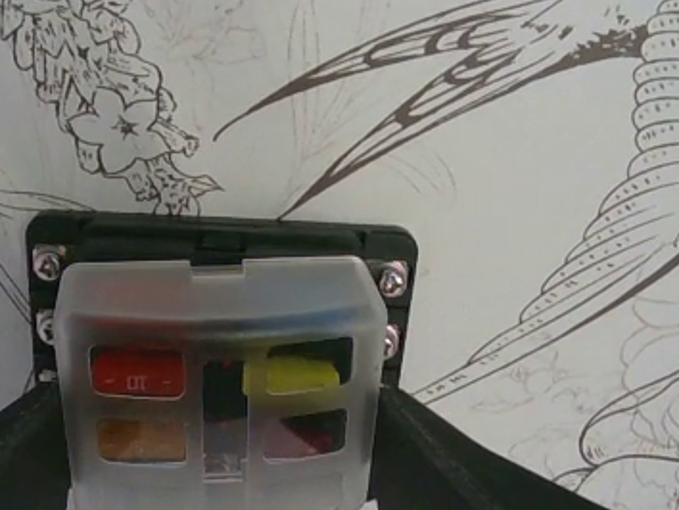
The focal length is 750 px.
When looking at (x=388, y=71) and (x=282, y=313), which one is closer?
(x=282, y=313)

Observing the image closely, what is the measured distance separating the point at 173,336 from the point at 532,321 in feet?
0.299

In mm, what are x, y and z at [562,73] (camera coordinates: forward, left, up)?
(165, -45, 37)

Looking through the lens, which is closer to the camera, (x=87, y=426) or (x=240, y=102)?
(x=87, y=426)

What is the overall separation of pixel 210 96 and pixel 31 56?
0.123 feet

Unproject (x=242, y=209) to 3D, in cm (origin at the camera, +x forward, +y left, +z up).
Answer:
(16.6, 2.2, 1.0)

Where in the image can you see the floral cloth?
(541, 79)

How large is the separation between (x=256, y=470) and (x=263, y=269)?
38 millimetres

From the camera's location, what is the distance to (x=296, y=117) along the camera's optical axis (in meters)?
0.161

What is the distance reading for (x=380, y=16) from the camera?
0.157m

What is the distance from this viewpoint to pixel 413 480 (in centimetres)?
11.7

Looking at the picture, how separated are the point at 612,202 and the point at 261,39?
84 millimetres

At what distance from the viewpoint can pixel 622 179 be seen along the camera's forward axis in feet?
0.570

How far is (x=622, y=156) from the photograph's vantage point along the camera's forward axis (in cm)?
17.2

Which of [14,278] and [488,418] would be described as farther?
[488,418]

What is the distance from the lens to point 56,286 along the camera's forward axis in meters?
0.158

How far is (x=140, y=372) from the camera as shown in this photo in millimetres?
129

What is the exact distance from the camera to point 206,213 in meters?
0.165
